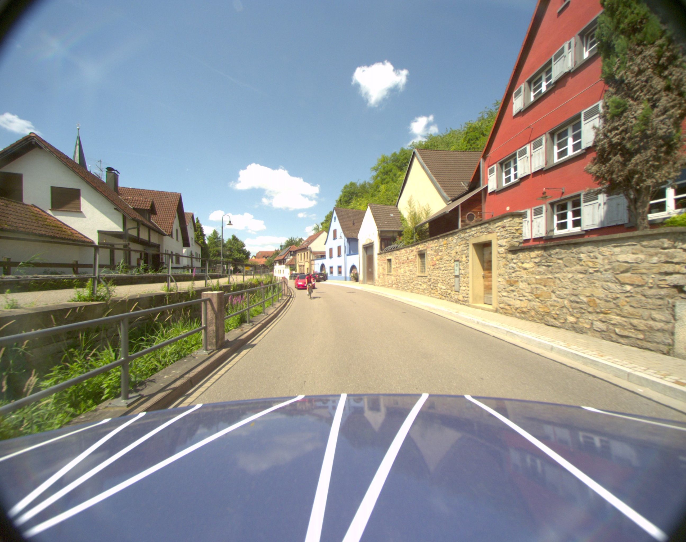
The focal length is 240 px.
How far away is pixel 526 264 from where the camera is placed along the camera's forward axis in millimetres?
6113

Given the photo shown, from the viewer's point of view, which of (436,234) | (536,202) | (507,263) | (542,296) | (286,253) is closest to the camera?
(542,296)

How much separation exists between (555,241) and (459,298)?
3.54 meters

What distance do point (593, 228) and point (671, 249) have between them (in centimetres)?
422

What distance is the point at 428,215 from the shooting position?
15.4 meters

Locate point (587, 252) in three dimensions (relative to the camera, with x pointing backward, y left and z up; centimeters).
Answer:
(-465, -469, 40)

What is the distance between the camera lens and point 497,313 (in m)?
7.18

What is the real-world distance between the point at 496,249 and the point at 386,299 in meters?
7.37

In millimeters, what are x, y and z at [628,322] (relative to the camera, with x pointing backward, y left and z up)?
(-4044, -4769, -813)

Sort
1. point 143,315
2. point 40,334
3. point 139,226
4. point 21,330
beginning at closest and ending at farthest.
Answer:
point 21,330 < point 40,334 < point 143,315 < point 139,226

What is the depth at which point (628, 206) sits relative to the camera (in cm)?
434

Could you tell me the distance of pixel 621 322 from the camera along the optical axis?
4.11 meters

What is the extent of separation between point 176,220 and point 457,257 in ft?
96.5

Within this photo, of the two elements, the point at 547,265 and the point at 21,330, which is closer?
the point at 21,330

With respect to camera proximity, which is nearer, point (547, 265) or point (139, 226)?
point (547, 265)

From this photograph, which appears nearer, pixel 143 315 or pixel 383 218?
pixel 143 315

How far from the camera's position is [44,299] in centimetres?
535

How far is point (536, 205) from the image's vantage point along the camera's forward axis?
8.83 m

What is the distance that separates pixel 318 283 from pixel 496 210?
81.3 ft

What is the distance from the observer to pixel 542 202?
25.9 ft

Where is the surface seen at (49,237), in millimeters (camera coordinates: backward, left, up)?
(-11628, 14234, 1740)

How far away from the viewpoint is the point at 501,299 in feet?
23.0

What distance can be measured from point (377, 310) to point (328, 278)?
3266 centimetres
